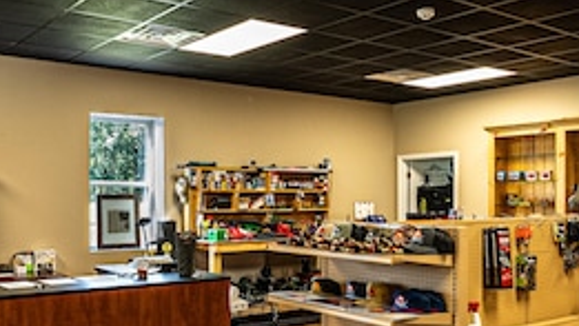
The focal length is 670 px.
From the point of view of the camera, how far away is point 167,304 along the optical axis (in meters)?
4.59

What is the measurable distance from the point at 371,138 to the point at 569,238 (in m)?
5.33

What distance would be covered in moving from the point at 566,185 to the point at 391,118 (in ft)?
9.30

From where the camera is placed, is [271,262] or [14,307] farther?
[271,262]

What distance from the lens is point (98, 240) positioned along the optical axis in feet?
21.8

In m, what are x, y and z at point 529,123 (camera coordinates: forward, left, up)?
(8.11, -2.75, 0.43)

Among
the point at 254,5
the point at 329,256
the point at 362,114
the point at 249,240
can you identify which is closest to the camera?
the point at 329,256

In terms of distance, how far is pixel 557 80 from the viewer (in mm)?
8089

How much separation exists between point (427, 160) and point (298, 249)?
6.34 metres

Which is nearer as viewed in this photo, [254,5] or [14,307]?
[14,307]

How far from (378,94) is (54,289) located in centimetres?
588

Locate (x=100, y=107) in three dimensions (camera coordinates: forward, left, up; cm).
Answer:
(702, 197, 56)

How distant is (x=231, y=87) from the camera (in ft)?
26.8

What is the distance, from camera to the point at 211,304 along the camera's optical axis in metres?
4.83

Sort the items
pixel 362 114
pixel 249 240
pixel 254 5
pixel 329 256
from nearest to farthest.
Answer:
pixel 329 256
pixel 254 5
pixel 249 240
pixel 362 114

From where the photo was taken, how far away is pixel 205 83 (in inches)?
312

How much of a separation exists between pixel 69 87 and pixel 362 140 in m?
4.22

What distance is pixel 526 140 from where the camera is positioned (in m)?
8.54

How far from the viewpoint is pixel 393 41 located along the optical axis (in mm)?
6206

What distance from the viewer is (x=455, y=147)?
29.7ft

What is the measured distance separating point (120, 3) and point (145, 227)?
10.4 feet

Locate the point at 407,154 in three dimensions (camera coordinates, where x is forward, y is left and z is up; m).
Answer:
(9.67, -1.63, 0.09)

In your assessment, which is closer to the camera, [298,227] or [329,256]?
[329,256]
